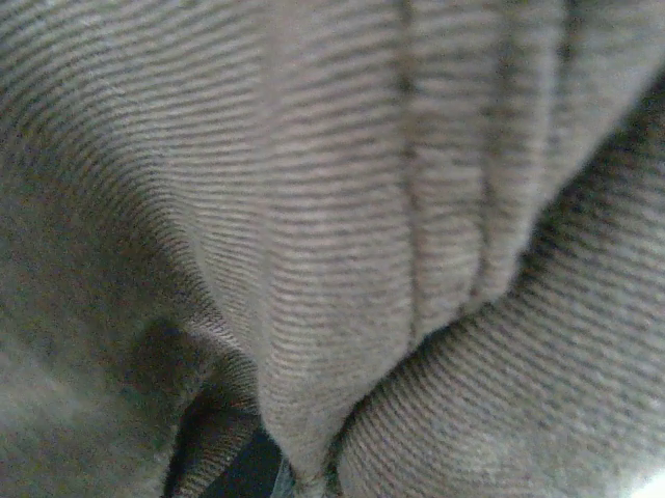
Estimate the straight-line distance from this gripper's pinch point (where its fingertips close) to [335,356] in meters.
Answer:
0.04

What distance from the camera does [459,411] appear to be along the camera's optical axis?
0.193ft

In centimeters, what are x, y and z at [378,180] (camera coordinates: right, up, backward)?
(0.5, 0.9, -5.0)

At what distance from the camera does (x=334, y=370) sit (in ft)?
0.20

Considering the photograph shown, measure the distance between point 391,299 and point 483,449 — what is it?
0.083ft

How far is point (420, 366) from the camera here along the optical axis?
0.06 metres

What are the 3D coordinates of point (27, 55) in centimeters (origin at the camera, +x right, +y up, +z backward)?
(-5.0, 3.2, -6.6)

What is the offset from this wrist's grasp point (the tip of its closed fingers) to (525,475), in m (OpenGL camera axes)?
(0.024, 0.003, 0.039)

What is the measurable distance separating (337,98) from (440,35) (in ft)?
0.04

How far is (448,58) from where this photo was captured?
45 millimetres

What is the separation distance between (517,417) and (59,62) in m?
0.09

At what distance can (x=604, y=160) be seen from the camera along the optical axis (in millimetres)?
52

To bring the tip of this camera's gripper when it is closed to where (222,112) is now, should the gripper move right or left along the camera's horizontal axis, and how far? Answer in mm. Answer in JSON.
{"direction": "left", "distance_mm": 18}

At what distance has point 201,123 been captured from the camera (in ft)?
0.20

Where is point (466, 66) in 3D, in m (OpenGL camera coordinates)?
(0.014, 0.021, -0.046)

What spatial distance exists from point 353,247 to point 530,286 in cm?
2.6

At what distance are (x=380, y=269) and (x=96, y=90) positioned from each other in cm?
5.7

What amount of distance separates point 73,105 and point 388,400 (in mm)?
73

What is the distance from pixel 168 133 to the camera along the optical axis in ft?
0.22

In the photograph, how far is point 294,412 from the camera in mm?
65

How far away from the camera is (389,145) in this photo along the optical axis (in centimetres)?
4.9
